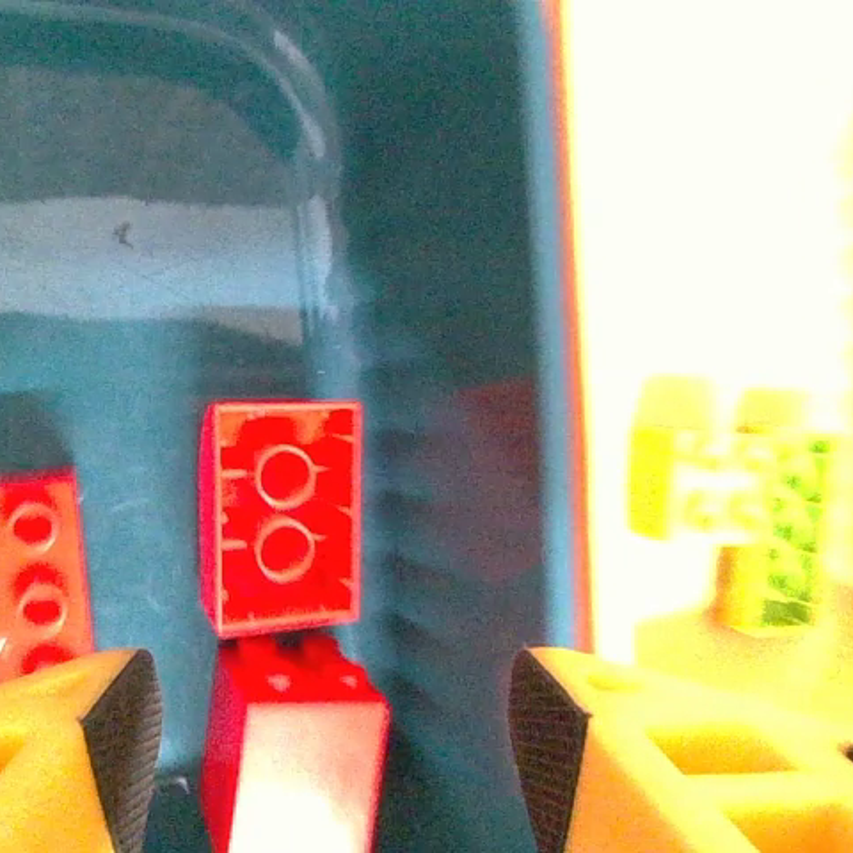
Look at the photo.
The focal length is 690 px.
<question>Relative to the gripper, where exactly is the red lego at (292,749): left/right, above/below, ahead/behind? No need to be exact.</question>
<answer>left 1 centimetre; down 5 centimetres; forward 3 centimetres</answer>
